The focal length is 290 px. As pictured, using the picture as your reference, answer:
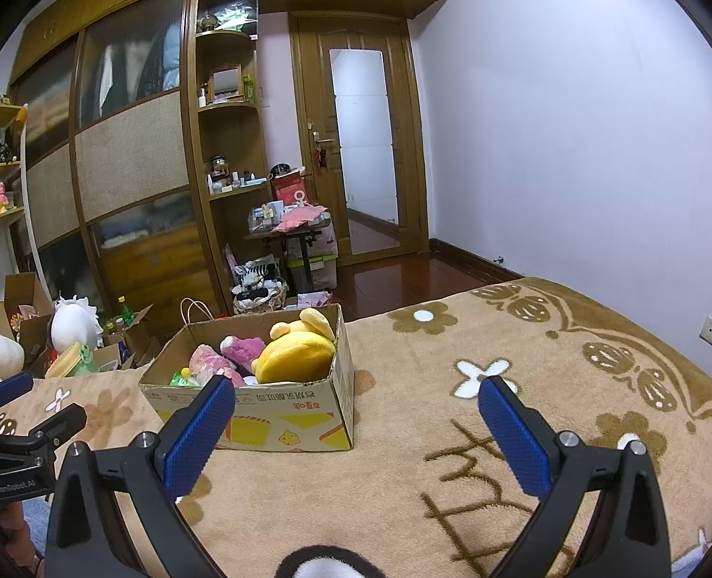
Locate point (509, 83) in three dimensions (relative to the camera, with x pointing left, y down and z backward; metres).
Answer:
(-0.823, -1.115, -1.102)

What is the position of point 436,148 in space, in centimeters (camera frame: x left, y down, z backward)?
(-60.1, -106.1, -193.8)

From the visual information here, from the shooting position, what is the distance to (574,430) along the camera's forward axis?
22.7 centimetres

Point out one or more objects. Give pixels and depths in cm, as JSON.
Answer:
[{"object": "floor", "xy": [405, 273], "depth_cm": 197.5}, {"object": "yellow toy", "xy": [294, 353], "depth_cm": 24.7}]

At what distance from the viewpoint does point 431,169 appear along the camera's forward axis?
2089mm

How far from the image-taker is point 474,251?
1.86 meters

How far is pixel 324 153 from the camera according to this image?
5.931 feet

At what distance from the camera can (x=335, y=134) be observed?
1.79 meters

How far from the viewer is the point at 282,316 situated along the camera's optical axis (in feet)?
1.23

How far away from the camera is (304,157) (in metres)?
1.77

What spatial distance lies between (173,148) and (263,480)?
1.35m

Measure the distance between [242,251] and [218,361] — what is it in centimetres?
130.1

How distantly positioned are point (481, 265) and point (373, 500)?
181.2 cm

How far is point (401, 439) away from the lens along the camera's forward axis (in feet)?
0.94

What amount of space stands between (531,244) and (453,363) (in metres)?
1.31

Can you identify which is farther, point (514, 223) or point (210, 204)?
point (514, 223)

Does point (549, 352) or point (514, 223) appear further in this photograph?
point (514, 223)

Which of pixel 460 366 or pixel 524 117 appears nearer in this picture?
pixel 460 366
